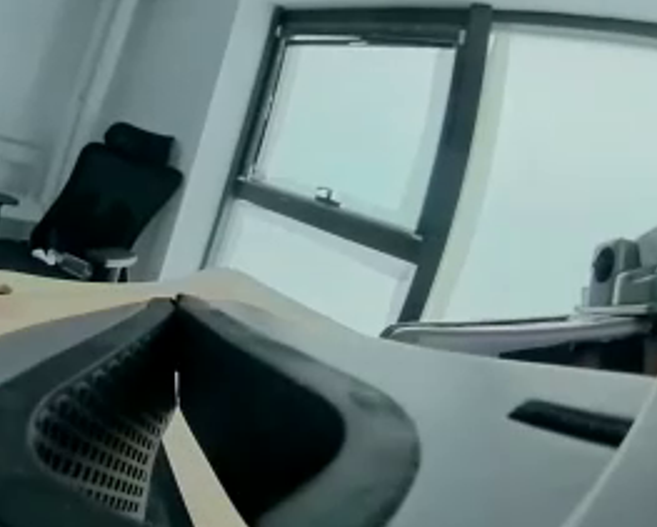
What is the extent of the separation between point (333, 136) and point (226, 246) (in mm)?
722

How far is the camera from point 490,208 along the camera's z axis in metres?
1.442

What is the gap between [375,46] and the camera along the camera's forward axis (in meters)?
1.465

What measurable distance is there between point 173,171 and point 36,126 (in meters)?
1.036

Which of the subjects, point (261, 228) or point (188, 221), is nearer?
point (188, 221)

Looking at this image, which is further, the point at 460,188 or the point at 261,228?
the point at 261,228

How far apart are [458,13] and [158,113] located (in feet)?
4.509

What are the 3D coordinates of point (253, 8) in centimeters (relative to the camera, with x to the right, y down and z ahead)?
(-26.1, -111.9, 143.2)

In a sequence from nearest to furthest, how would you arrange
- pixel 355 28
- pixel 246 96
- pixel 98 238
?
1. pixel 98 238
2. pixel 355 28
3. pixel 246 96

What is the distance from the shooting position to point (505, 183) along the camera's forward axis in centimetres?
141.1

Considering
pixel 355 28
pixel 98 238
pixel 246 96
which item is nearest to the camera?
pixel 98 238

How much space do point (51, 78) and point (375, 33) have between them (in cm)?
178.5

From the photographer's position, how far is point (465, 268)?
148.6cm

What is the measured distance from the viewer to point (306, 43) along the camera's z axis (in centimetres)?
157.7

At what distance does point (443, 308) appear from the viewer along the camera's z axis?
1529 millimetres

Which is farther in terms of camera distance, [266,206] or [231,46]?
[266,206]

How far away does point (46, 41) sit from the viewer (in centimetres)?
141.6

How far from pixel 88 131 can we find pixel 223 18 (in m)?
0.906

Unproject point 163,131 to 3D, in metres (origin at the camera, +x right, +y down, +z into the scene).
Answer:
(-0.733, -0.584, 1.560)

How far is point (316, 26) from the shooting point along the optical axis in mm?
1531

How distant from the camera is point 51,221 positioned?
1274 millimetres

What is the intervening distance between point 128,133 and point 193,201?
1.437 feet

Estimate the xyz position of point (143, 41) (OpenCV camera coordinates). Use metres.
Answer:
(-0.918, -1.146, 1.585)
